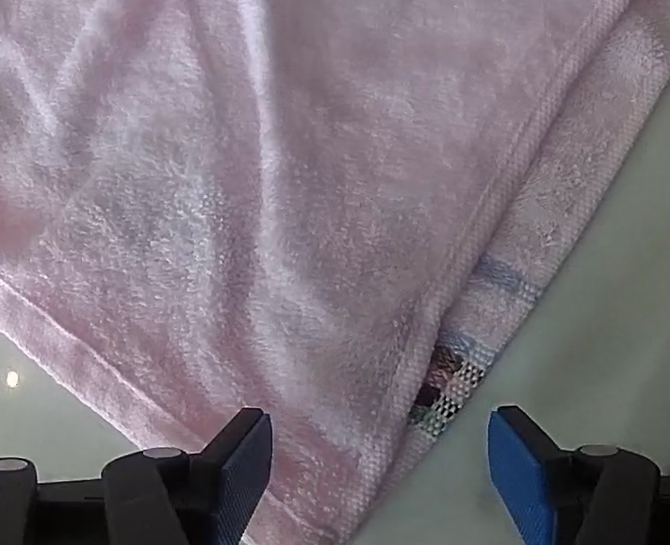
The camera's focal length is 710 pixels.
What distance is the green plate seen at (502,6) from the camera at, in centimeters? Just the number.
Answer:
Not found.
depth of the spot at pixel (649,109)
In centimeters, please. Just the number.
Answer:
17.3
Can you see whether the pink towel seen at (294,23) or the spot at pixel (630,439) is farther from the camera?
Answer:
pink towel seen at (294,23)
From the camera, how far is the spot at pixel (210,202), in centimeters? Just the number.
Answer:
18.5
